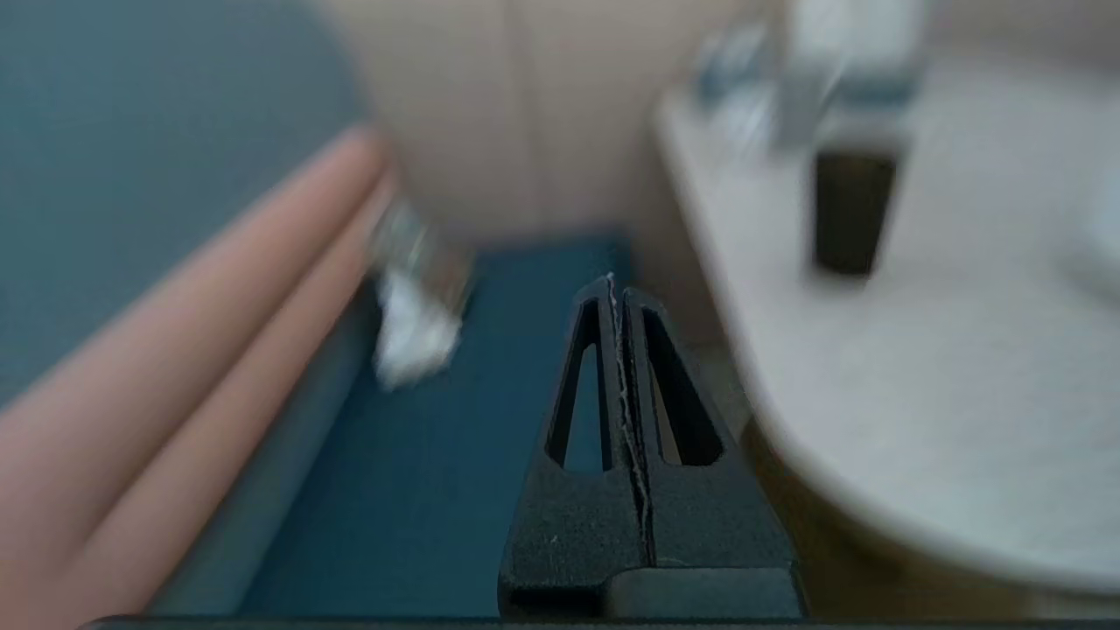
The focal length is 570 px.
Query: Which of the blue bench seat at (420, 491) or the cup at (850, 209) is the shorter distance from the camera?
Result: The cup.
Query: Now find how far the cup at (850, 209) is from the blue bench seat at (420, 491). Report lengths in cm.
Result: About 63.6 centimeters.
